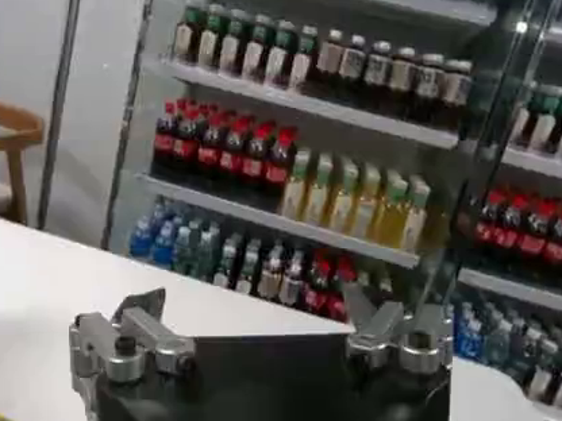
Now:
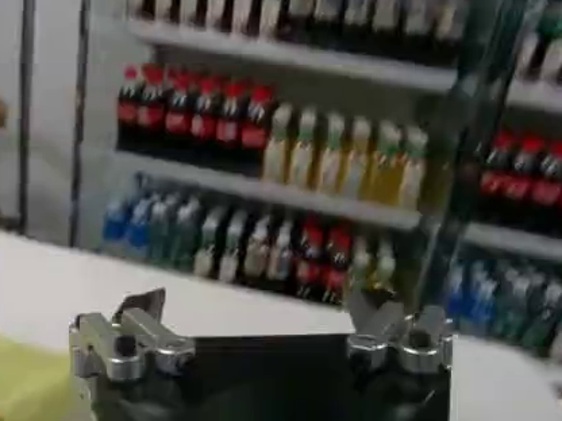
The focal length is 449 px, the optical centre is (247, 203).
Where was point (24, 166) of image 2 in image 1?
[49, 180]
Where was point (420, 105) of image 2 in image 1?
[424, 159]
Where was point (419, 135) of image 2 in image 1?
[423, 185]
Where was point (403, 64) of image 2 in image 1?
[413, 123]
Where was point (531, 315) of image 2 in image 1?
[513, 353]
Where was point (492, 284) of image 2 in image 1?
[479, 322]
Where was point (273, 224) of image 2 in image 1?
[285, 254]
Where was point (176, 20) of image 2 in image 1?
[216, 67]
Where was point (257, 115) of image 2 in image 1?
[281, 155]
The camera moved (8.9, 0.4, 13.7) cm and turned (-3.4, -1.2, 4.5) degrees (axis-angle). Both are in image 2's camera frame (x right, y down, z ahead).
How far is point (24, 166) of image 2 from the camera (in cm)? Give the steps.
In image 1: (49, 180)
Lens distortion: small
Without the rotation = (49, 180) rotated by (3.4, 1.2, -4.5) degrees = (57, 169)
Shift in x = 57 - 24 = 33 px
Pixels from centre = 57 - 247 = -190 px
Depth = (focal length * move right - pixels from centre * move ahead) / shift = (449 * 8.9 - (-190) * 13.7) / 33 = (3996.1 - (-2603)) / 33 = 6599.1 / 33 = 200.0 cm
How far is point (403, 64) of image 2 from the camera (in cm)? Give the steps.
In image 1: (413, 123)
Lens distortion: small
Without the rotation = (413, 123) rotated by (3.4, 1.2, -4.5) degrees = (418, 81)
Shift in y = 81 - 64 = 17 px
Pixels from centre = 81 - 203 = -122 px
Depth = (focal length * move down - pixels from centre * move ahead) / shift = (449 * 0.4 - (-122) * 13.7) / 17 = (179.6 - (-1671.4)) / 17 = 1851 / 17 = 108.9 cm
